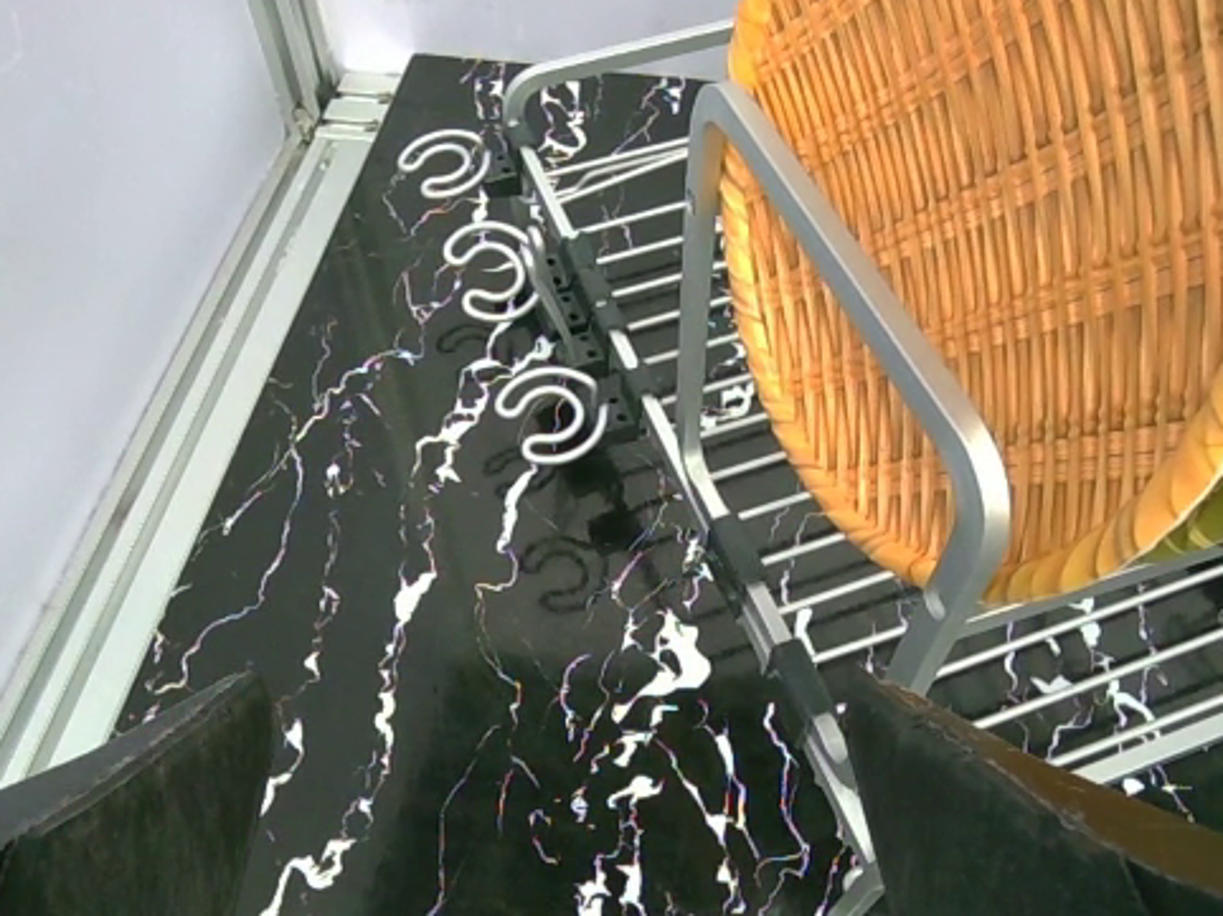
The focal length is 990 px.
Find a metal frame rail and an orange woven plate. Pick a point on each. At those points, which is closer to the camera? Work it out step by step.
Metal frame rail: pixel (630, 381), depth ≈ 43.6 cm
Orange woven plate: pixel (1079, 158), depth ≈ 17.9 cm
Depths: 17.9 < 43.6
Answer: orange woven plate
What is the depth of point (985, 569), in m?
0.199
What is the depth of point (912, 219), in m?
0.225
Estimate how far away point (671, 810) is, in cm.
40.4
